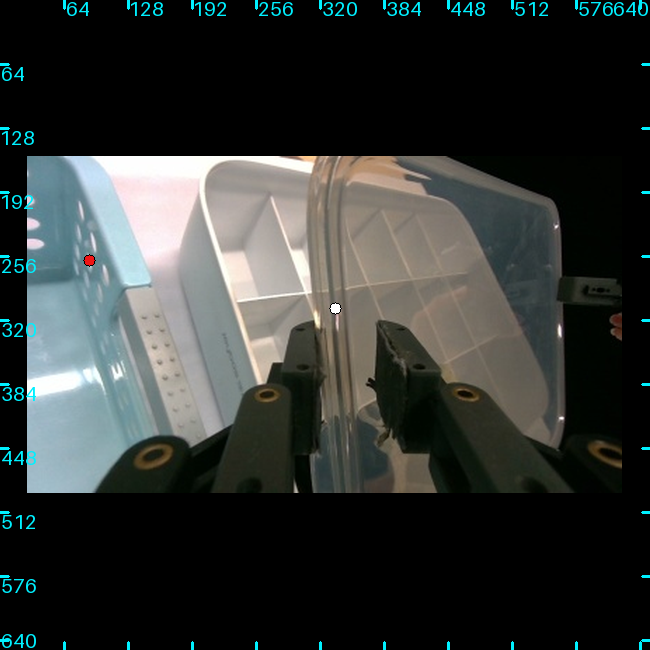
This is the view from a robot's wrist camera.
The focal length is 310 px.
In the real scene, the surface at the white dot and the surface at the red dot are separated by 12cm, point to point.
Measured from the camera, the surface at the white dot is 10cm away.
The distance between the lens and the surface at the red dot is 14cm.
